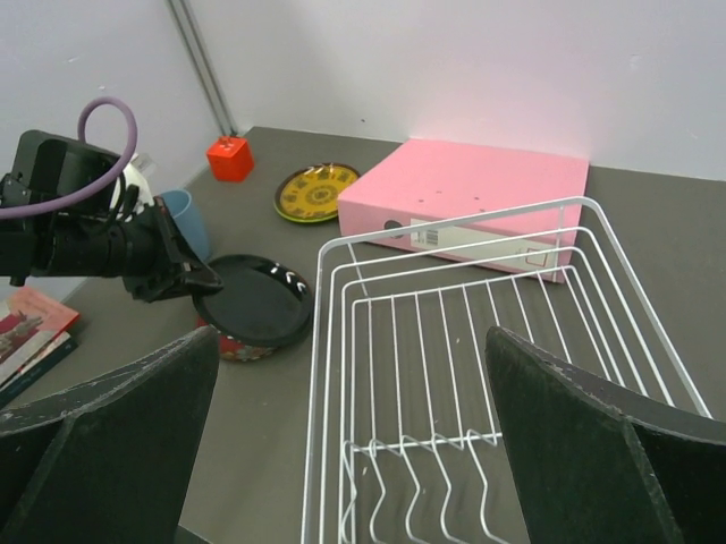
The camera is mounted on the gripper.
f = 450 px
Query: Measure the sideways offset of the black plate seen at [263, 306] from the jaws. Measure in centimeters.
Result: left 12.0
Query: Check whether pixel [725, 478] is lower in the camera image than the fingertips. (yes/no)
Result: Yes
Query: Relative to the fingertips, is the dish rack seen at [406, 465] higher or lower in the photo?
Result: Lower
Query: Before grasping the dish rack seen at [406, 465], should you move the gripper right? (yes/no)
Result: Yes
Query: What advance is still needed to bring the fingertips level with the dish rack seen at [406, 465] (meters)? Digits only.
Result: 0.058
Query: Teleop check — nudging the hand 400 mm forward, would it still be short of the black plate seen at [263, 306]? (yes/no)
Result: No
